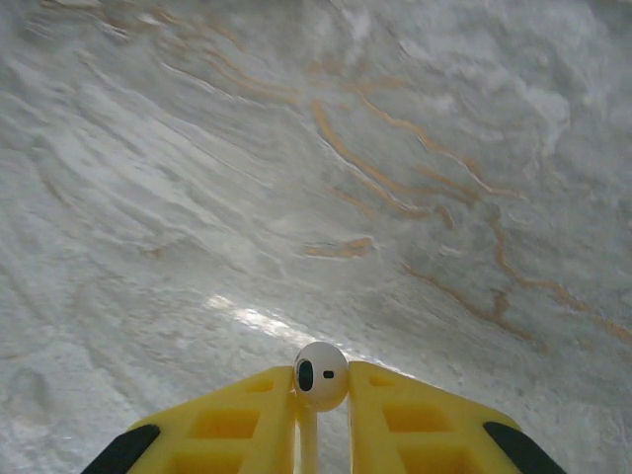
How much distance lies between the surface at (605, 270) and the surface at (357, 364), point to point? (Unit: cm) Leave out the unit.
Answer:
7.5
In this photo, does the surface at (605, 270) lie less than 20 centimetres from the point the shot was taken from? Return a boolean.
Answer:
True
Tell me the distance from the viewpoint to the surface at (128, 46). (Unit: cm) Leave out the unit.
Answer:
15.2
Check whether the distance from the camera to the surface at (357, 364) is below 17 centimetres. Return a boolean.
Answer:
True
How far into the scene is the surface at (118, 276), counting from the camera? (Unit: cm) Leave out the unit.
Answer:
16.6
